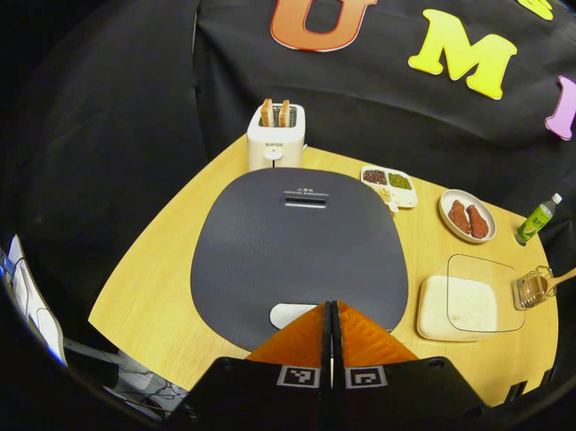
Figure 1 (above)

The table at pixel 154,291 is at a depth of 36.3 cm.
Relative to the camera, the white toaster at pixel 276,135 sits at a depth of 42.7 cm.
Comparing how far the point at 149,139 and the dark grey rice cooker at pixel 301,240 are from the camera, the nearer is the dark grey rice cooker at pixel 301,240.
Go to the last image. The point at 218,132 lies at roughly 85.3 cm from the camera.
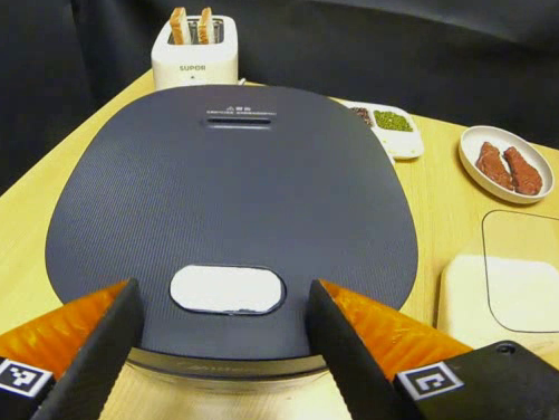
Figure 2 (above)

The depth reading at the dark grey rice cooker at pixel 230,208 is 18.9 cm.
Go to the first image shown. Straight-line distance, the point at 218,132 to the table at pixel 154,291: 72.6 cm.
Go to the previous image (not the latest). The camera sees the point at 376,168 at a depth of 62.2 cm.
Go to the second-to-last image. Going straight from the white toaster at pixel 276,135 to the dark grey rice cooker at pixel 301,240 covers 29.3 cm.
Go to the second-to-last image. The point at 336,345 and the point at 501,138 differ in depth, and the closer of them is the point at 336,345.
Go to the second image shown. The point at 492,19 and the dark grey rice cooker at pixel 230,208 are 75.5 cm apart.
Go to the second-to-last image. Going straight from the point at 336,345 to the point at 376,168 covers 62.6 cm.
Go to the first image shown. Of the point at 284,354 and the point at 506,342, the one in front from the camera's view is the point at 284,354.
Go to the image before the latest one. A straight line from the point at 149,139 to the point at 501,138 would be 120.8 cm long.
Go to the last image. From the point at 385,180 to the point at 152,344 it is 16.3 cm.
